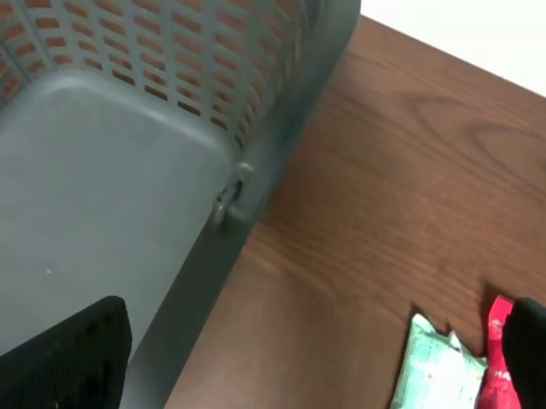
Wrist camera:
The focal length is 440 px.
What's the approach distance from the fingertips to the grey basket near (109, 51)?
approx. 0.351m
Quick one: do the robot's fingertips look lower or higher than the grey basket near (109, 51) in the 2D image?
lower
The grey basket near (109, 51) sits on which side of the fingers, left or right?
left
